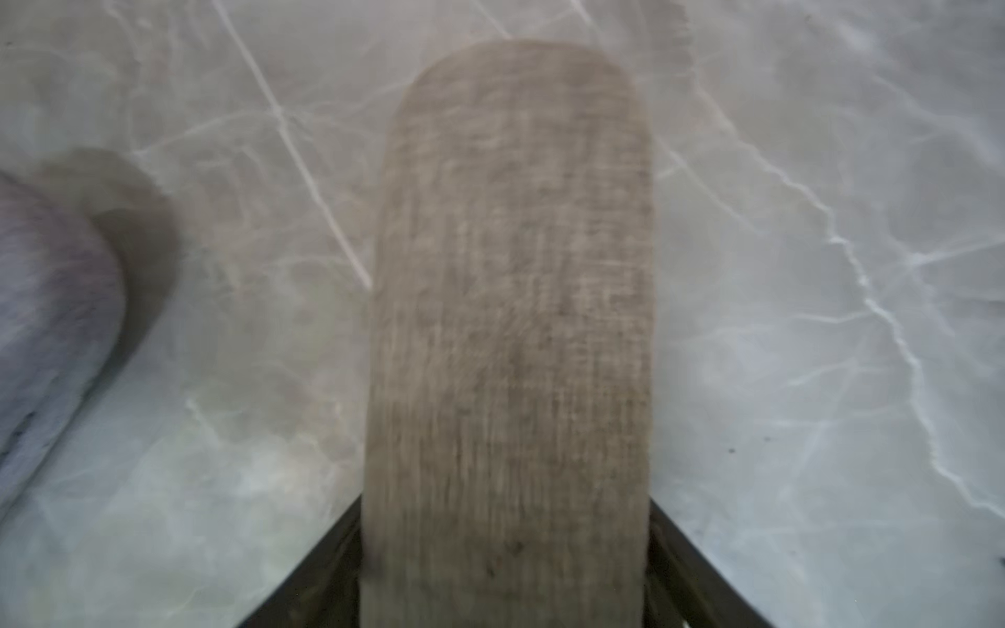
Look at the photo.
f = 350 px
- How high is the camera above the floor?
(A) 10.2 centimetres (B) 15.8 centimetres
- (A)
